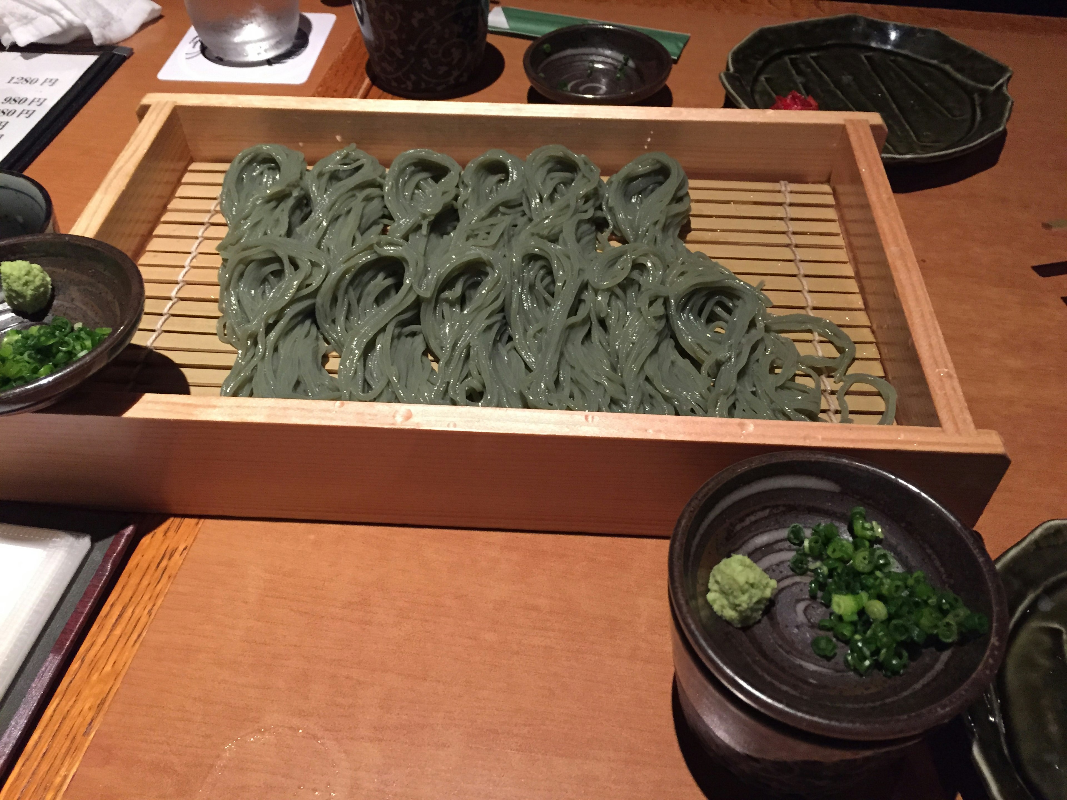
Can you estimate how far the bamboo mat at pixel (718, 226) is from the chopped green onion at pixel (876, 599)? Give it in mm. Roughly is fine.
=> 208 mm.
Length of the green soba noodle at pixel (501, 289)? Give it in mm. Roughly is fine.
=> 289 mm.
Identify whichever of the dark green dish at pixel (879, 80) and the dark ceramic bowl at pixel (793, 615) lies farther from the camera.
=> The dark green dish.
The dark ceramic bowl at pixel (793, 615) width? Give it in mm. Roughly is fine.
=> 101 mm.
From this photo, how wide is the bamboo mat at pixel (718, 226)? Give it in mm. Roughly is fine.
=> 180 mm.
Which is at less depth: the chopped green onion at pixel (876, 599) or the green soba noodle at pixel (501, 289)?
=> The chopped green onion.
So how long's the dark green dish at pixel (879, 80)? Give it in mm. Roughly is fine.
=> 158 mm.
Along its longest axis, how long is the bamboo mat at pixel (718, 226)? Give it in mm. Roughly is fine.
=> 313 mm.
